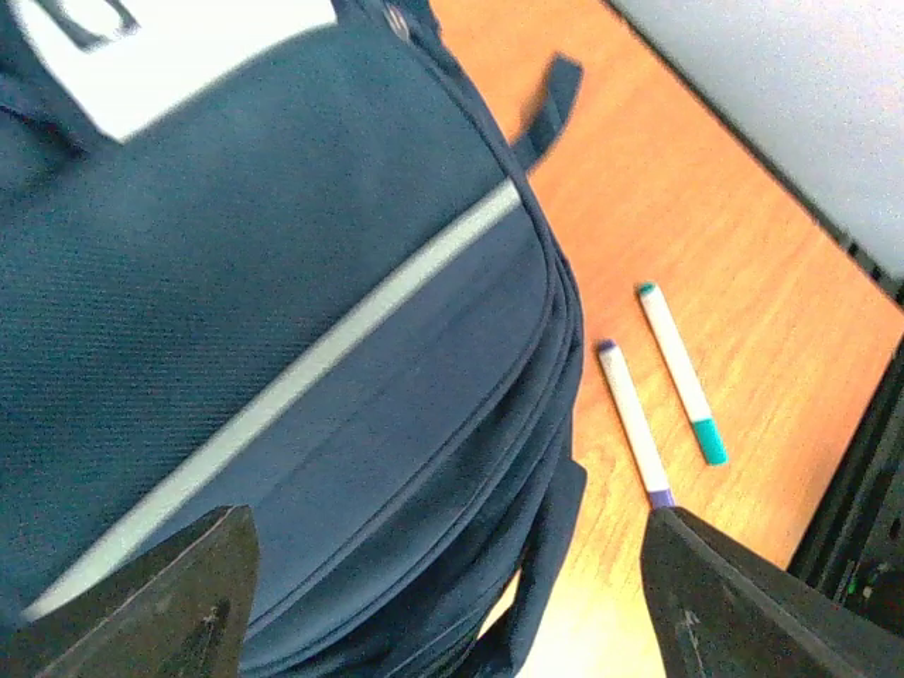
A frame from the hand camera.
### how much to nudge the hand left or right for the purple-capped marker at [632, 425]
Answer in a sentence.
That's 10.9 centimetres right.

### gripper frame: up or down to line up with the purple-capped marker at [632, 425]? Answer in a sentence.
Go down.

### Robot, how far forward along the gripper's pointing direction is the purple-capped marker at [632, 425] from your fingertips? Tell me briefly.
Around 20.7 centimetres forward.

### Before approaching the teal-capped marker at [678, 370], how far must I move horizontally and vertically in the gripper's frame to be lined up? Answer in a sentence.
It's 14.5 centimetres right and 9.2 centimetres down.

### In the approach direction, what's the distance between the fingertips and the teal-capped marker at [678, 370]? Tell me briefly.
23.9 centimetres from the fingertips.

